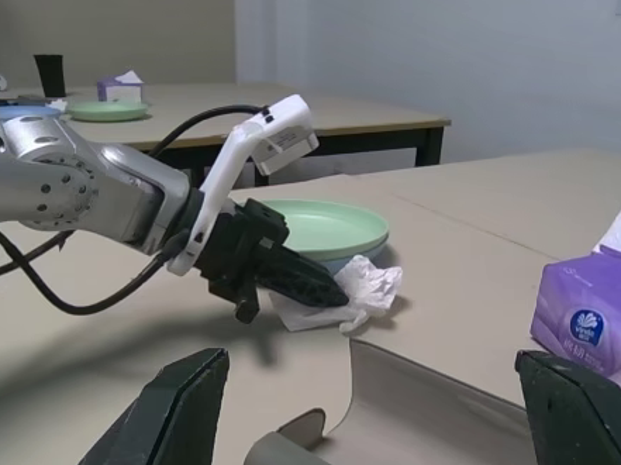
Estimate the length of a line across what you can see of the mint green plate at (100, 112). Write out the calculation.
Real size ≈ 19.4 cm
Edges: (66, 112), (147, 112)
Apparent size = 147 - 66 = 81 px
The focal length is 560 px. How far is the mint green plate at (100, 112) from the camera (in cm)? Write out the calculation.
Distance from the camera = focal length * real size / apparent size = 560 * 19.4 / 81 = 134.1 cm
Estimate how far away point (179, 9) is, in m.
2.58
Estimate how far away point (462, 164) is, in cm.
99.1
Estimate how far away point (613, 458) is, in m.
0.08
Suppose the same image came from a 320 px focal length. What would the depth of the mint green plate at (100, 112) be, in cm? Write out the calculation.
Distance from the camera = focal length * real size / apparent size = 320 * 19.4 / 81 = 76.6 cm
